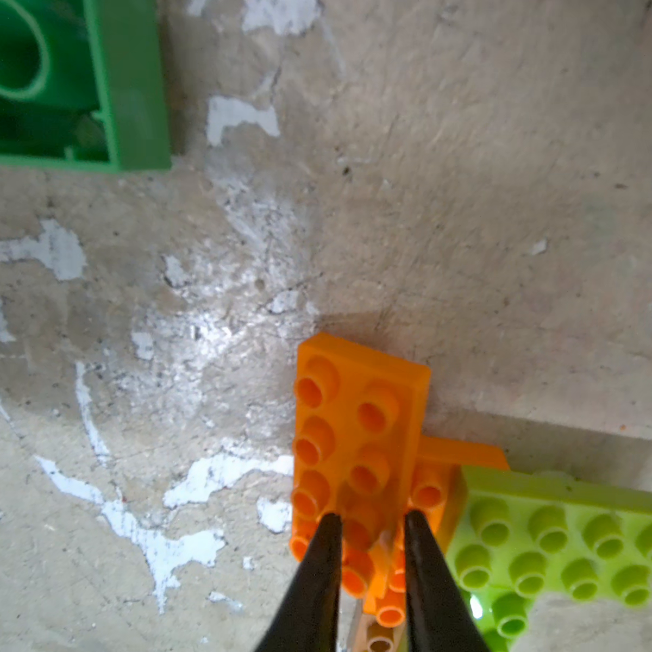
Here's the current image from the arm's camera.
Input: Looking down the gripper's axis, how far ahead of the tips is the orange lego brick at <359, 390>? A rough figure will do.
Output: around 0.01 m
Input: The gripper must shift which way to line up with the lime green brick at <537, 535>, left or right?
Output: right
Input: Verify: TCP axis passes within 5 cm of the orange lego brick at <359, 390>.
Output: yes
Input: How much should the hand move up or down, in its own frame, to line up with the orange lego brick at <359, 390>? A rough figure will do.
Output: 0.04 m up
